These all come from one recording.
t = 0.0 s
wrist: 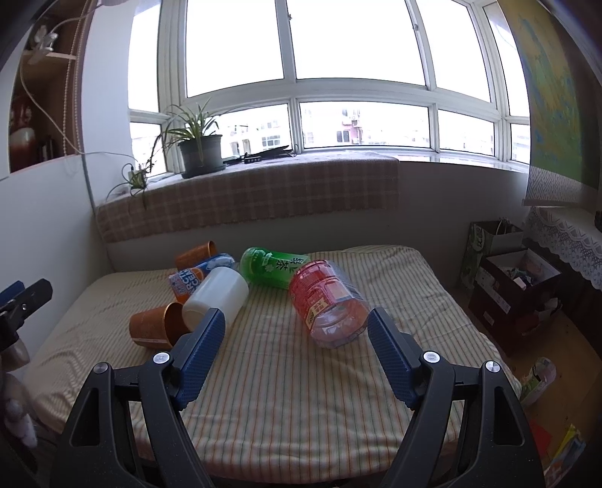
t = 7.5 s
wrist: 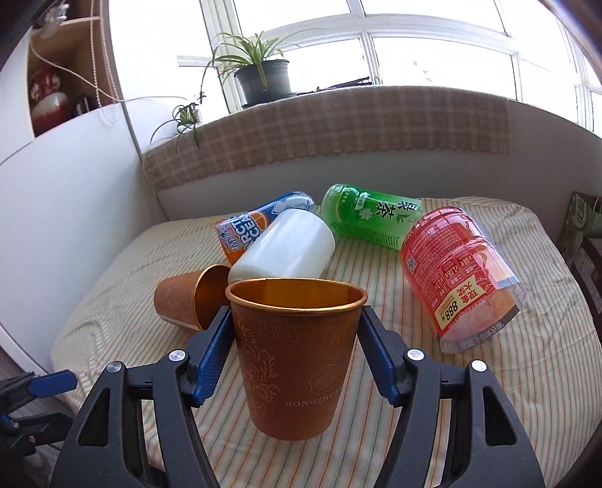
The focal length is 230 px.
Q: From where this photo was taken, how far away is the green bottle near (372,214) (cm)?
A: 24.3 cm
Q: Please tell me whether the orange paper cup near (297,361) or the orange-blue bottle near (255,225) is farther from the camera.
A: The orange-blue bottle
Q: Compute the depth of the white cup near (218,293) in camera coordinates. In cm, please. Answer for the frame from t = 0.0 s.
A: 29.5 cm
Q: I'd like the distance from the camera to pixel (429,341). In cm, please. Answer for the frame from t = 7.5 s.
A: 15.7 cm
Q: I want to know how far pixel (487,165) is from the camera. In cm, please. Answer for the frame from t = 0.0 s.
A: 52.2 cm
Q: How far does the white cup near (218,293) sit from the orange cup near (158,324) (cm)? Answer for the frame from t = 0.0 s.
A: 9.3 cm
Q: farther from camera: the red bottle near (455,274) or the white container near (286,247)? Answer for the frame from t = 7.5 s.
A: The white container
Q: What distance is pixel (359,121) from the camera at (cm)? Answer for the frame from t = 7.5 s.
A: 37.4 cm
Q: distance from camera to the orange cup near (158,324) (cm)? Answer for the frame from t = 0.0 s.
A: 24.5 cm
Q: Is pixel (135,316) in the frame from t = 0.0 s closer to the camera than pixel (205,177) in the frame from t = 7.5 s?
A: Yes
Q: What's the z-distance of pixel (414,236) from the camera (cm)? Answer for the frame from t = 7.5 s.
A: 16.8 cm
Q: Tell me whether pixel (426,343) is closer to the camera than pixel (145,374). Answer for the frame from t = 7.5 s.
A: No
